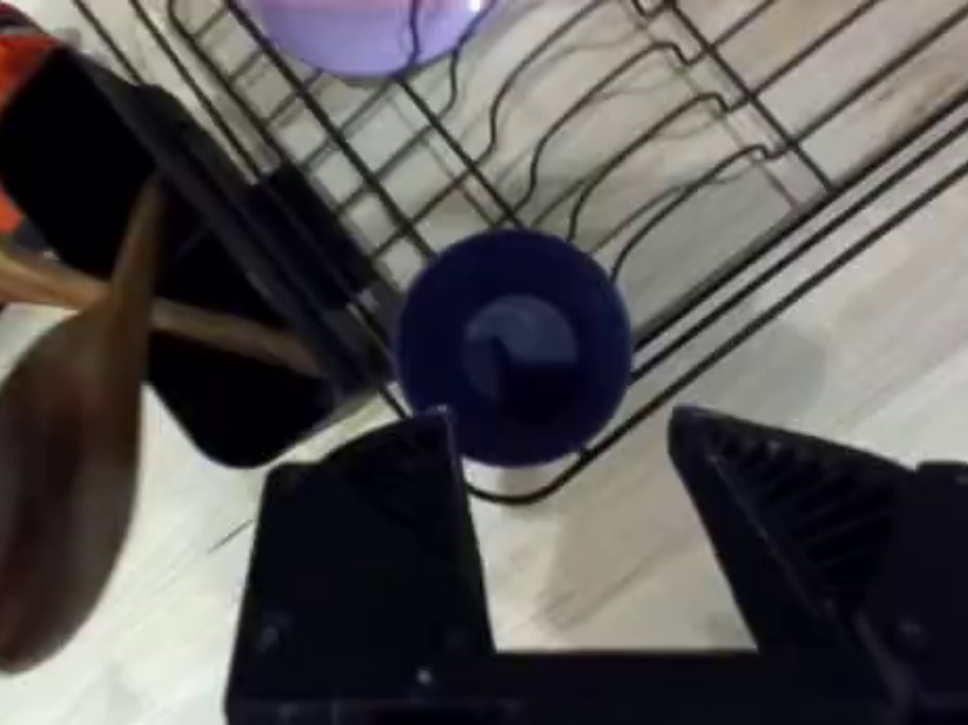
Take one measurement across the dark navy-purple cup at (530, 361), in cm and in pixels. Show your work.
True span ≈ 7.6 cm
Edges: (432, 263), (599, 430)
Apparent span = sqrt((599 - 432)^2 + (430 - 263)^2) = 236 px
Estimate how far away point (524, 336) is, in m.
0.28
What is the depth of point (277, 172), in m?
0.34
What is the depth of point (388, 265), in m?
0.37
